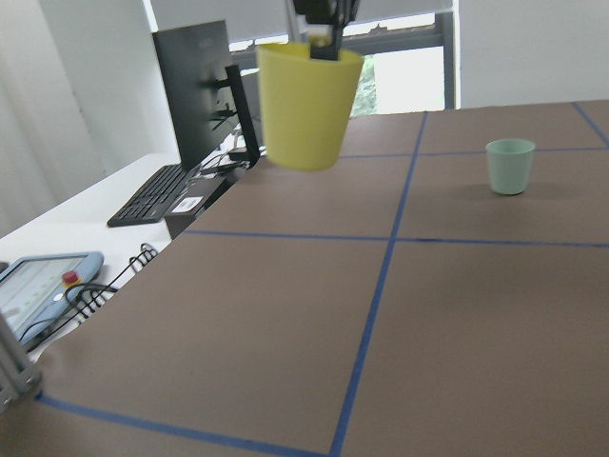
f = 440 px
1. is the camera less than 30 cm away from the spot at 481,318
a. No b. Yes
a.
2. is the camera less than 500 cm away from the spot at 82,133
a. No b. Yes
b.
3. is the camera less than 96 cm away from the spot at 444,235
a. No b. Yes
b.
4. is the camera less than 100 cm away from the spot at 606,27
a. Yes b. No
b.
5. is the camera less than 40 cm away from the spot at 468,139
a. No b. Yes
a.
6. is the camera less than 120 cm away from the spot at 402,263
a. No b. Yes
b.
